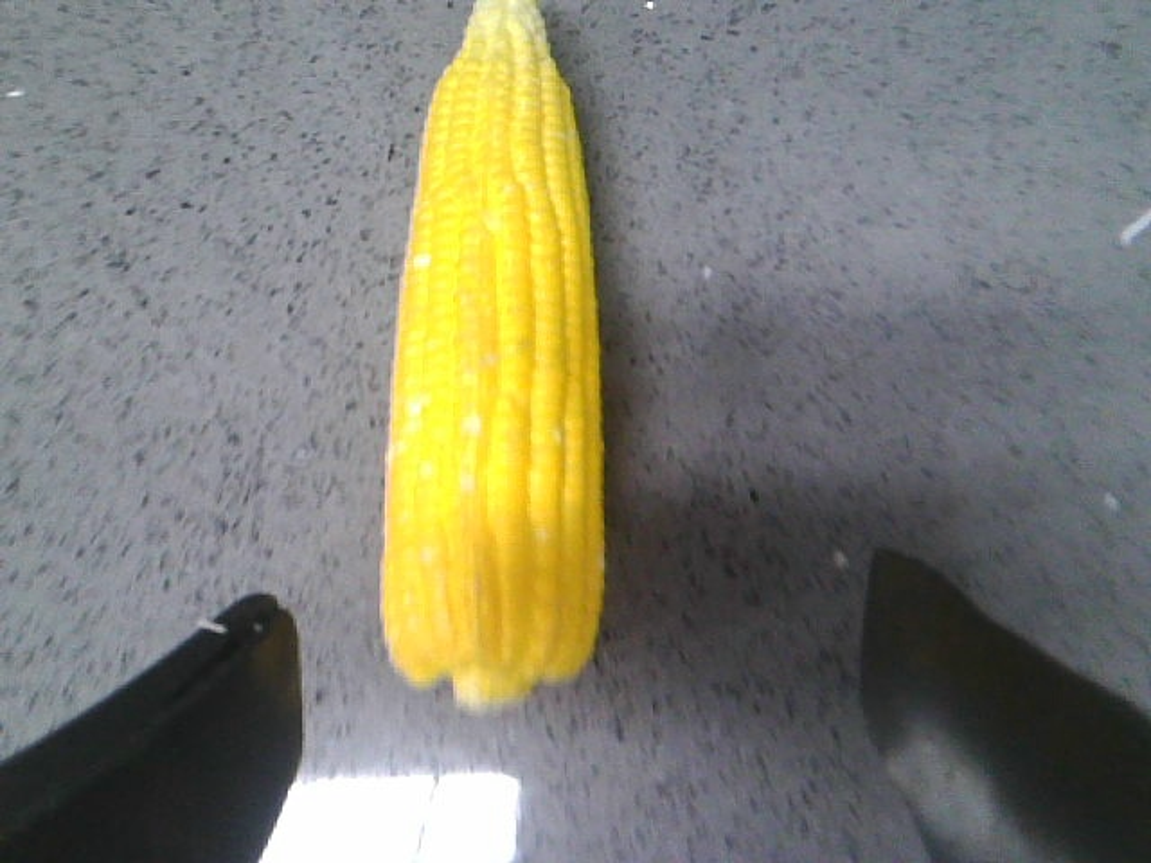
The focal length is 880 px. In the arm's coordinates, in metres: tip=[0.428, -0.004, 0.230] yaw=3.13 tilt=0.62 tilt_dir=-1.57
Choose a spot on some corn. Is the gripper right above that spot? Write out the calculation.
Corn: at (493, 498)
Going straight down, the gripper lands at: (595, 652)
Gap right in the image: about -0.021 m
Gap up in the image: about 0.033 m
Image right, in the arm's axes = (cos(yaw), sin(yaw)) = (cos(3.13), sin(3.13)) = (-1.000, 0.012)
Image up, in the arm's axes = (-sin(yaw), cos(yaw)) = (-0.012, -1.000)
Move = gap right * image right + gap up * image up = -0.021 * (-1.000, 0.012) + 0.033 * (-0.012, -1.000) = (0.021, -0.033) m
New position = tip + move = (0.428, -0.004) + (0.021, -0.033) = (0.449, -0.037) m
Distance to move = sqrt(0.021^2 + (-0.033)^2) = 0.039 m
Lined up (within 0.02 m)? 0.039 >= 0.02, so no
